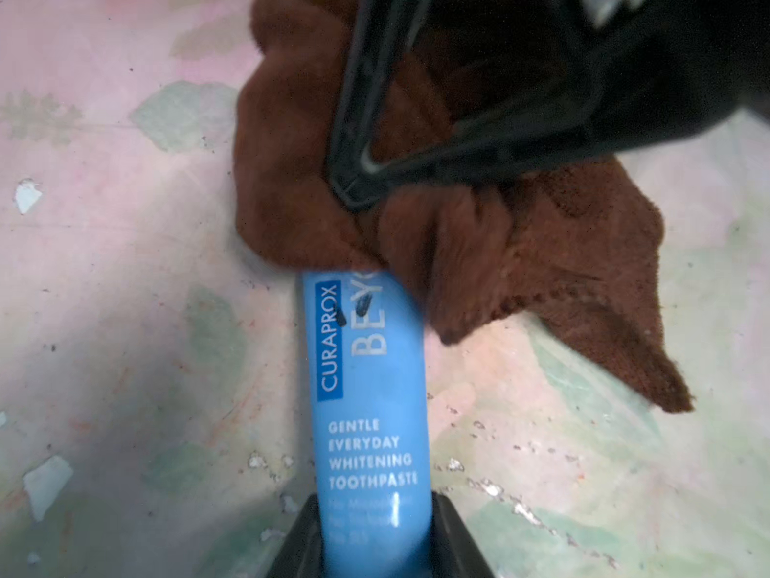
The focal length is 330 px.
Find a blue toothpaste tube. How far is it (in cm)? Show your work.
Position in the image: (368, 404)
Edge pixels: (312, 432), (427, 425)
Size in pixels = √((427 − 312)² + (432 − 425)²) = 115 px
Actual size ≈ 2.9 cm
Distance from the camera = focal length × actual size / size in pixels = 330 × 2.9 / 115 = 8.3 cm
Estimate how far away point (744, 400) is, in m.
0.107
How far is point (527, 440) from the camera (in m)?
0.103
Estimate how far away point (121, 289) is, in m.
0.111
